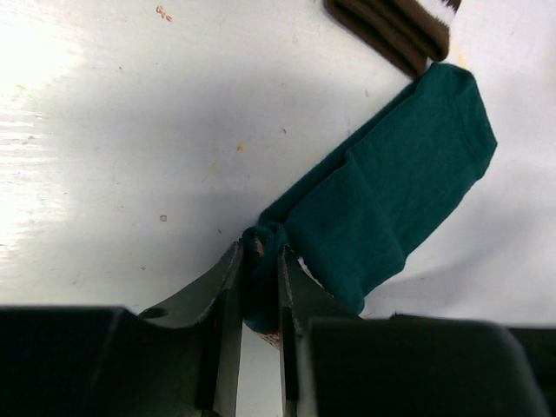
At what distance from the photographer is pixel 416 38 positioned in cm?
16.1

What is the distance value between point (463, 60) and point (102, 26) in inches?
7.31

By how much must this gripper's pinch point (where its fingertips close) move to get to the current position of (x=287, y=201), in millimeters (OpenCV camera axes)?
(11, -22, 15)

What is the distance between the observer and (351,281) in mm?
190

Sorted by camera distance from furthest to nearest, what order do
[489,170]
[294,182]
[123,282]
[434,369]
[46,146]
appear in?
1. [489,170]
2. [294,182]
3. [123,282]
4. [46,146]
5. [434,369]

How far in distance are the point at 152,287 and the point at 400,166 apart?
0.461 feet

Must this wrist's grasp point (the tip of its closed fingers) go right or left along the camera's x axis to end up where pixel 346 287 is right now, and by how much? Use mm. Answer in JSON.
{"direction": "right", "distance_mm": 44}

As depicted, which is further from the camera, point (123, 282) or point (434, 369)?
point (123, 282)

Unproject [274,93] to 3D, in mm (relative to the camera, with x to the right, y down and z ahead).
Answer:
(-1, -51, 147)

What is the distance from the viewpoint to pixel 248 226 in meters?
0.159

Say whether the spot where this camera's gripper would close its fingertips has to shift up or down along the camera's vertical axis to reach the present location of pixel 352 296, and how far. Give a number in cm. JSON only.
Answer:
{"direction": "down", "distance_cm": 3.1}

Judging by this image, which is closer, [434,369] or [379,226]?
[434,369]

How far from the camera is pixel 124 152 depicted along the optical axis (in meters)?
0.126

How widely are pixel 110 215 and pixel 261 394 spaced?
13.3 cm

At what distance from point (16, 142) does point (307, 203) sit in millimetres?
117

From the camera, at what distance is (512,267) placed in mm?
284

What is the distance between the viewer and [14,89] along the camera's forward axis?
0.351 feet

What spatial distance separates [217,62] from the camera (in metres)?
0.133

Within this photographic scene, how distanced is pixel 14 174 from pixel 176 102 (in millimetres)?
60

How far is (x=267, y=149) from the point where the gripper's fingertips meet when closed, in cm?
4.5

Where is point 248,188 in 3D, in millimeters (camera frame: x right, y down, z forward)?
(-13, -10, 153)

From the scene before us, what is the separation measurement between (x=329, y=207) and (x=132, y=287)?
0.323 feet

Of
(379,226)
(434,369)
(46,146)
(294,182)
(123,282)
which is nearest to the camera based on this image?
(434,369)

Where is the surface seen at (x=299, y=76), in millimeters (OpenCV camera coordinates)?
(10, -59, 150)

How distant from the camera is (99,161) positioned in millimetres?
123

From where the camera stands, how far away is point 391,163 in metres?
0.183

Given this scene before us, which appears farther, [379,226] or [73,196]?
[379,226]
